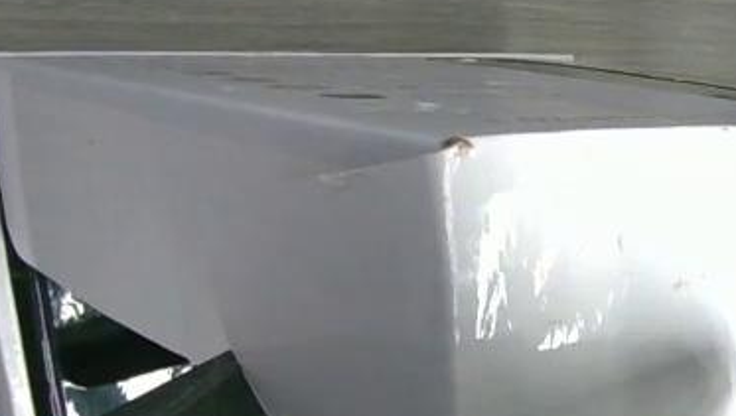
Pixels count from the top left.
**Which is the far one, pixel (660, 180) or pixel (476, 342)?**
Pixel (660, 180)

**What's the camera depth reading for pixel (115, 170) in cm?**
18.8cm

**Please tell me the depth of pixel (521, 371) as seen from the camera. (in cm)**
11.5cm

**What is the depth value of pixel (581, 194) in cm?**
11.9cm

